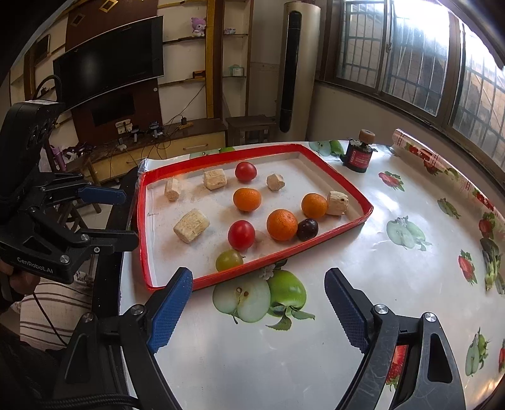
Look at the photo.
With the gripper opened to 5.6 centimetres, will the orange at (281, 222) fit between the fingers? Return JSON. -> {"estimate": true}
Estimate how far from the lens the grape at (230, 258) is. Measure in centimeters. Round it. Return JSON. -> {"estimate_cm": 18}
